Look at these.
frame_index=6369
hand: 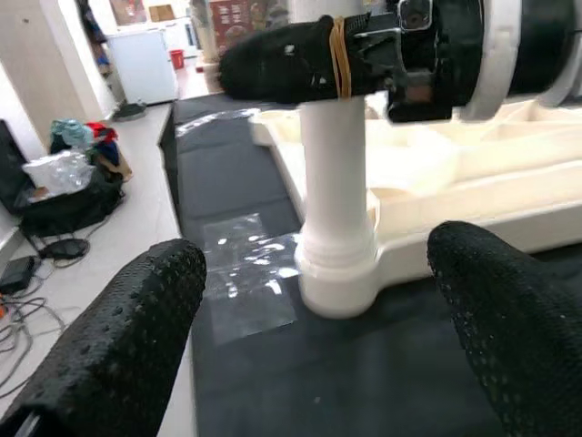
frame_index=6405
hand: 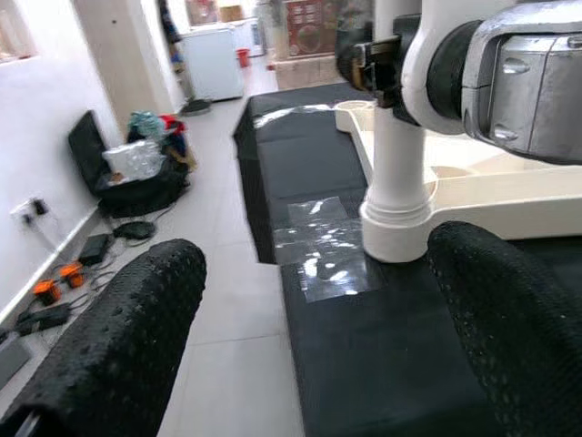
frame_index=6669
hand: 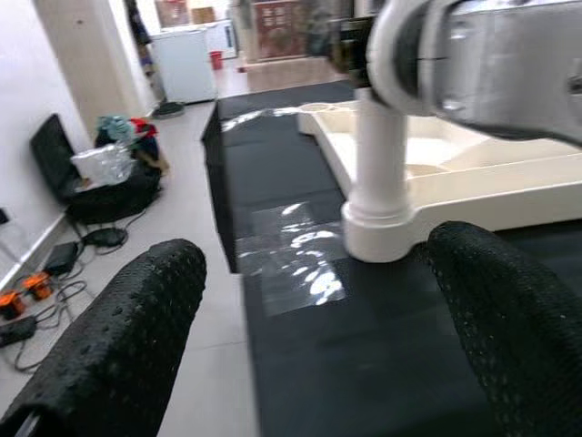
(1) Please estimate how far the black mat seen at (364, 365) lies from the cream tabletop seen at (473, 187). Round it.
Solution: 21cm
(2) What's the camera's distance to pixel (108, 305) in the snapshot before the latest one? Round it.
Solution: 7cm
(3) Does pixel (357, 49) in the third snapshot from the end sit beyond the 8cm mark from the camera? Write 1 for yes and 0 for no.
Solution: 1
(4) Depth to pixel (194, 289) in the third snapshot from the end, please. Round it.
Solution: 9cm
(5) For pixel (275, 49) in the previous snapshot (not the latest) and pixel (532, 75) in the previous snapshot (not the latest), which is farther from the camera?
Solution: pixel (275, 49) in the previous snapshot (not the latest)
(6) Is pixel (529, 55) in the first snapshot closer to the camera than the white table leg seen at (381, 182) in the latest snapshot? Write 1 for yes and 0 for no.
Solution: 1
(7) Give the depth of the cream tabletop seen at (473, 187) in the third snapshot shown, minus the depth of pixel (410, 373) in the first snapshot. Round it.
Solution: 13cm
